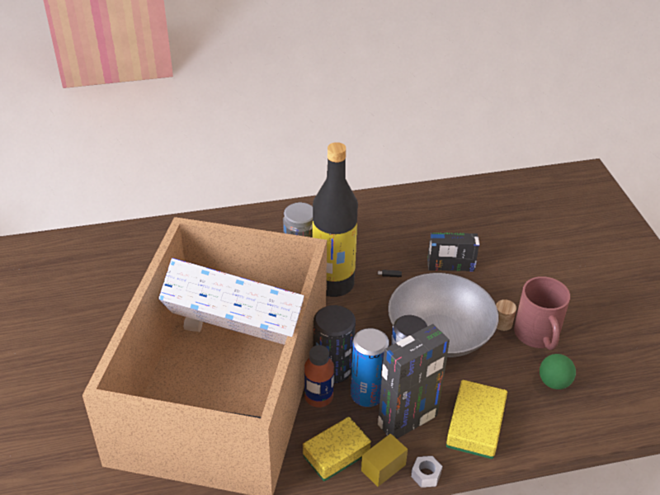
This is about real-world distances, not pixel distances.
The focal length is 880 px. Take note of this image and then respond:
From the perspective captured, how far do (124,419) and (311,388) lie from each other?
0.30 metres

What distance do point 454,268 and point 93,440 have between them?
2.305ft

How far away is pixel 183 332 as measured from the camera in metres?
1.50

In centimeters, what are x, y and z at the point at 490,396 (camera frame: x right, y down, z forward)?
(25.1, 23.3, 137.6)

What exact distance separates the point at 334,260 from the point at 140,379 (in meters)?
0.38

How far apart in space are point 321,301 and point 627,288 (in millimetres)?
571

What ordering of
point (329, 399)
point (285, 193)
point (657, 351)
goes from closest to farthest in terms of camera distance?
point (329, 399) → point (657, 351) → point (285, 193)

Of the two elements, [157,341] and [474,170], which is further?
[474,170]

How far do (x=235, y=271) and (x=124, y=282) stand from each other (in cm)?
22.8

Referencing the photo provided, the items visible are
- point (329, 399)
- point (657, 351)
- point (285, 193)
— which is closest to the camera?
point (329, 399)

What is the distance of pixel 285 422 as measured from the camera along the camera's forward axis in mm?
1295

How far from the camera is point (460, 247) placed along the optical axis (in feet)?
5.21

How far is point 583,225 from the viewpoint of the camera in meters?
1.73

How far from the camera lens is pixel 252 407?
139.0 cm

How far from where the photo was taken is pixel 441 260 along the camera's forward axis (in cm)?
161.0

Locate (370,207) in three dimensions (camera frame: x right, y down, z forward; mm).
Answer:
(80, -80, 1760)

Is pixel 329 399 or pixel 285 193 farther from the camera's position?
pixel 285 193

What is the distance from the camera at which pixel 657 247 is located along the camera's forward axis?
1686mm

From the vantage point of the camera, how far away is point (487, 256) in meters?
1.66

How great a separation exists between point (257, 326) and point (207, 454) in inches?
7.58

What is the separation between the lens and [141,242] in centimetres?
167.4

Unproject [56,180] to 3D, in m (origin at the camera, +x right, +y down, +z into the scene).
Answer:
(-0.865, -0.213, 2.785)
